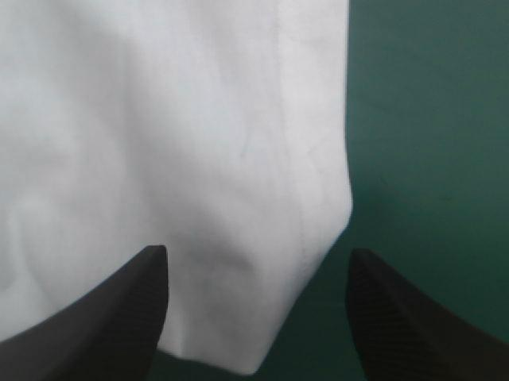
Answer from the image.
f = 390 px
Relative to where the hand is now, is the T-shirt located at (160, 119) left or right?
Left
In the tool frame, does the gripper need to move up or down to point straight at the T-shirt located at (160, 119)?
Up
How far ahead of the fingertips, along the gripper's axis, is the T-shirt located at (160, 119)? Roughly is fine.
3 cm
